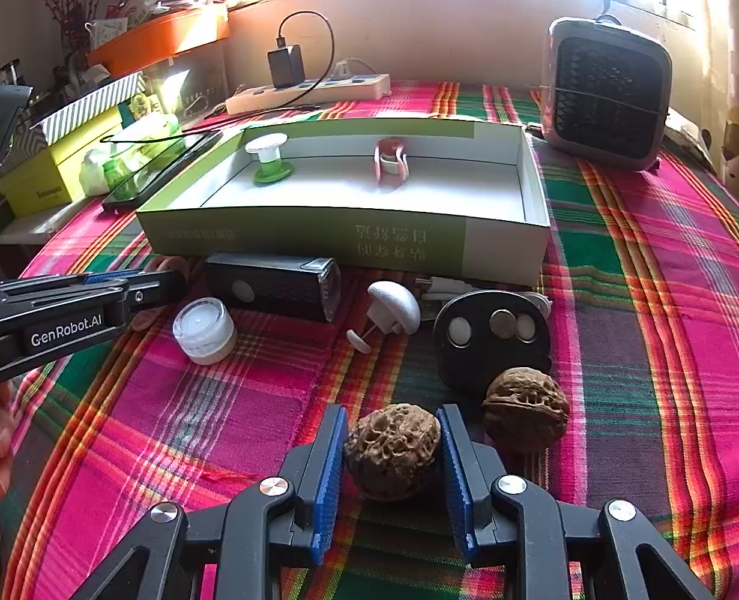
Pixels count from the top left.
Q1. Guess how far the point at <132, 275> is from the lens. No need to be exact.
A1. 16 cm

Q2. Next: the point at <133, 128> or the point at <303, 270>, which is closer to the camera?
A2. the point at <303, 270>

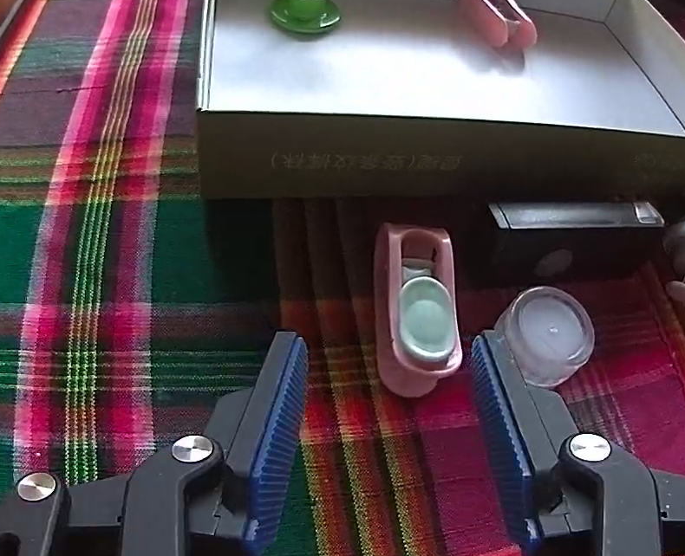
Q3. Guess how far the point at <211, 328> is from the lens. No need to be exact.
A3. 14 cm

Q4. Next: the point at <429, 386> or the point at <570, 58>, which is closer to the camera?
A4. the point at <429, 386>

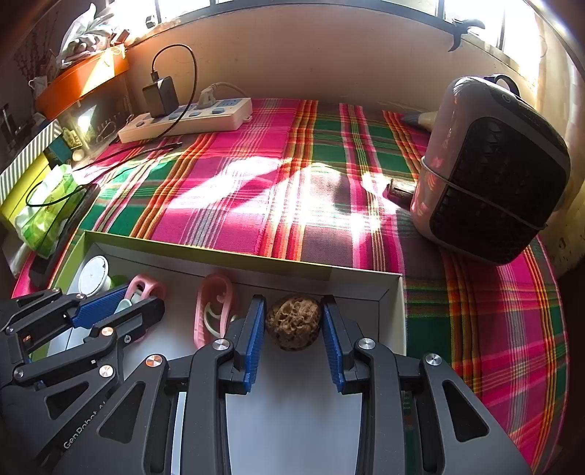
Q5. Guess how far the point at <254, 83> is from the lens. No need to be exact.
A5. 35 cm

